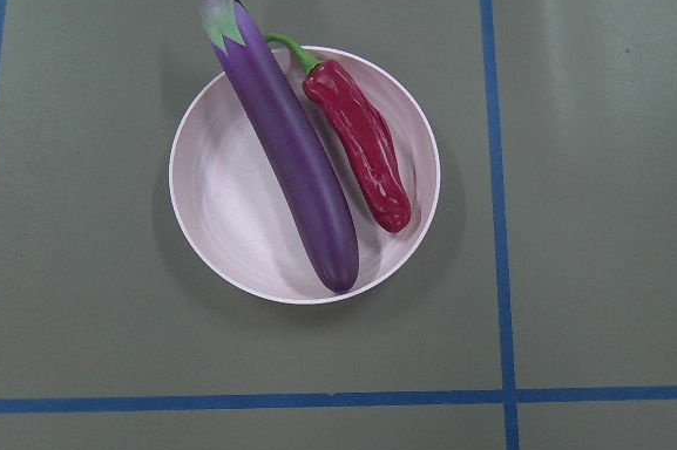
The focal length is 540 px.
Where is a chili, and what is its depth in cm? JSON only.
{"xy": [361, 145], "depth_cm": 40.0}
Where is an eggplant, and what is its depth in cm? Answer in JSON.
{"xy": [297, 163], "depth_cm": 38.6}
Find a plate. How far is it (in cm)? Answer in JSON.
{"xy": [238, 222], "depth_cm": 41.6}
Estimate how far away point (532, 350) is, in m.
0.416
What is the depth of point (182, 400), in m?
0.399
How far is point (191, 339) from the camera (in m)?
0.407
